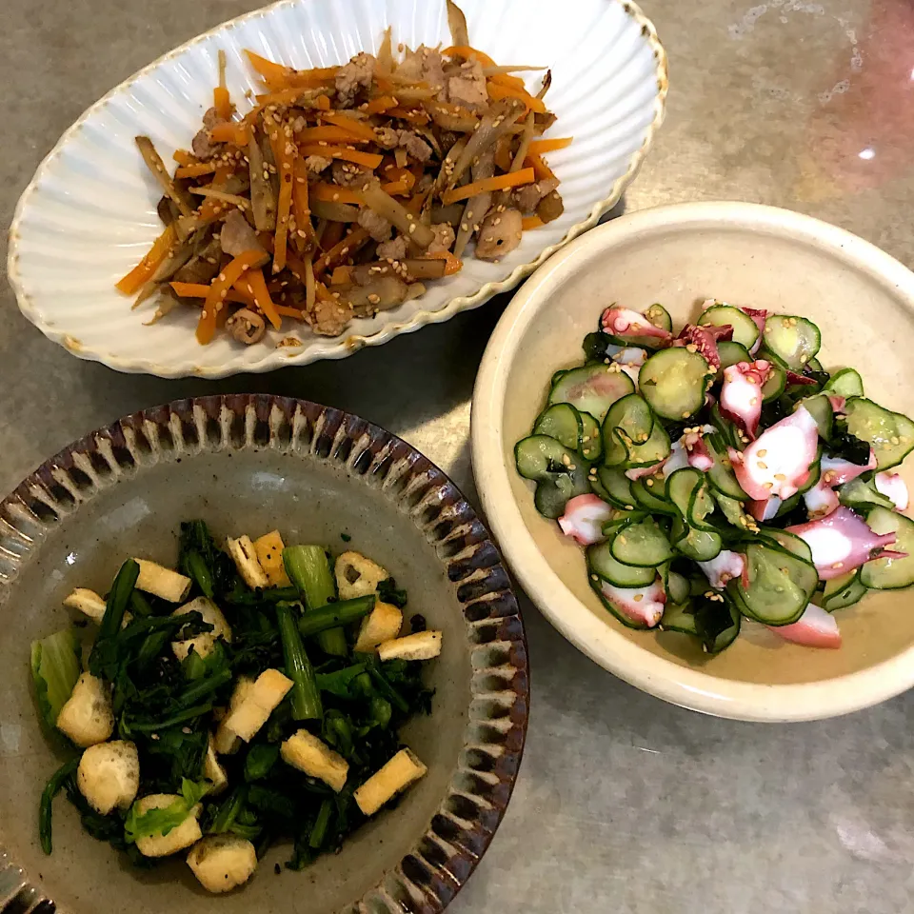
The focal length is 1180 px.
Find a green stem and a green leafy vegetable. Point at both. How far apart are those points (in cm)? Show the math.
Green stem: at (298, 668), depth ≈ 37.9 cm
Green leafy vegetable: at (315, 588), depth ≈ 39.8 cm
Offset across the image ≈ 2.4 cm
Depth offset = 39.8 − 37.9 = 1.9 cm
Straight-line distance = √(offset across the image² + depth offset²) = √(2.4² + 1.9²) = 3.1 cm
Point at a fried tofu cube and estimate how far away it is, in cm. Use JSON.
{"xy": [258, 705], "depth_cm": 36.9}
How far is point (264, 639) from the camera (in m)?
0.390
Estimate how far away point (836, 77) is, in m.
0.554
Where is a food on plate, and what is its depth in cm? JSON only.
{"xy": [234, 704], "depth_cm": 38.0}
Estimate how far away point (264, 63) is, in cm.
48.8
